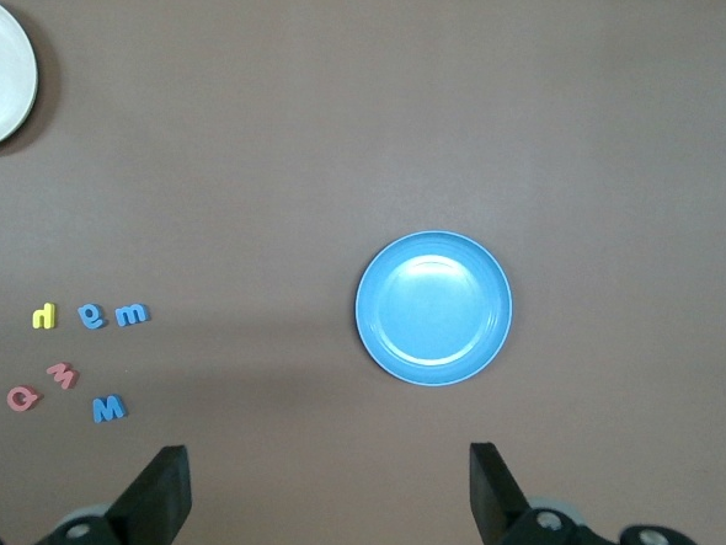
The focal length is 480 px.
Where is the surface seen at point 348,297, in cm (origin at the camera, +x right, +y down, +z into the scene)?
(-1.9, 3.2, 62.6)

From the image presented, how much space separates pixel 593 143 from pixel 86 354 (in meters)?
0.725

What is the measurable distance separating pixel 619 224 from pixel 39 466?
838mm

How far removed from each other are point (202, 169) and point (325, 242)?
187mm

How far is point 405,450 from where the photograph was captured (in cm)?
63.3

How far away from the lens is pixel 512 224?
24.68 inches

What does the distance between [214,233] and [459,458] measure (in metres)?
0.442

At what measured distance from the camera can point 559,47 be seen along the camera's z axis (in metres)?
0.620

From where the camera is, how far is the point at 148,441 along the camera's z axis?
2.065 ft

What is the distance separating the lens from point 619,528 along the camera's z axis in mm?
638

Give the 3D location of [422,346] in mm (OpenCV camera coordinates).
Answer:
(78, 97, 624)

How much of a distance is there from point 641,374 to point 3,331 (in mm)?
853

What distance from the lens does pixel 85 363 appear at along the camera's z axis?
62.5cm

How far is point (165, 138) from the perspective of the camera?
61.9cm

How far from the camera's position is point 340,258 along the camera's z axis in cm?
62.5

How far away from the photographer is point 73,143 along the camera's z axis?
0.618 metres

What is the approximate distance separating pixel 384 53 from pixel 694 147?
0.426 meters

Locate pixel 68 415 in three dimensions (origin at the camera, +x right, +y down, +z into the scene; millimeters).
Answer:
(-394, 191, 627)
